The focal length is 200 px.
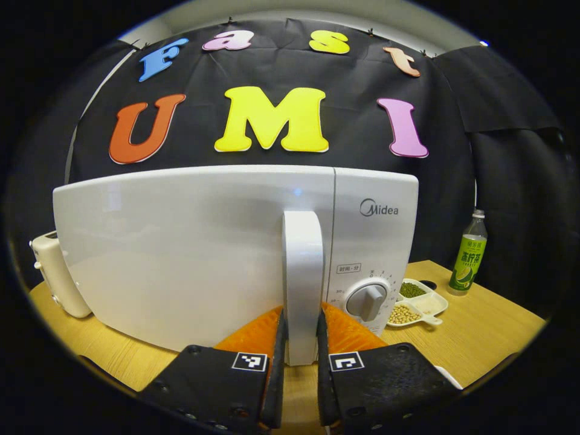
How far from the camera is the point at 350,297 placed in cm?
12.7

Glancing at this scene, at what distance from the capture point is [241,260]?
0.118 m

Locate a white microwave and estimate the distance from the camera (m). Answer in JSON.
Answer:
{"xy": [190, 254], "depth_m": 0.116}

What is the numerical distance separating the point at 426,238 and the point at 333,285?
655 millimetres

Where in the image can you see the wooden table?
(480, 338)

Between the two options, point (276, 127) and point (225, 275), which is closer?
point (225, 275)

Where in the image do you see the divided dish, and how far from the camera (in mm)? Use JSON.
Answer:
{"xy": [417, 300], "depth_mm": 264}

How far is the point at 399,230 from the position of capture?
0.401ft

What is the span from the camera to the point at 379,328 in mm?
143

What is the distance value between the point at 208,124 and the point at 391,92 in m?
0.665

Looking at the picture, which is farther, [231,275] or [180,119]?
[180,119]

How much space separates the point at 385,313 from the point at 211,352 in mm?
148

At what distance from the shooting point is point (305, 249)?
0.319 feet

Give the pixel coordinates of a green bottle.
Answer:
(468, 257)

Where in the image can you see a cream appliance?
[54, 275]

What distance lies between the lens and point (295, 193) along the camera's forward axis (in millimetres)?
113

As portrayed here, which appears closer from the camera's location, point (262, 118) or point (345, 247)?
point (345, 247)

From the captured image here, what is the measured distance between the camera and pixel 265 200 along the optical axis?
0.370 ft

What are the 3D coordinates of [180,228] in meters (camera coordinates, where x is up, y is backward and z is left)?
(-0.008, -0.112, 0.072)

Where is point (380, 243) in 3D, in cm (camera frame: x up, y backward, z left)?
(-2.0, -12.3, -6.3)

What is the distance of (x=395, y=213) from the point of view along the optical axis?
12.0 centimetres

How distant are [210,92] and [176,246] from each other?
2.096 feet
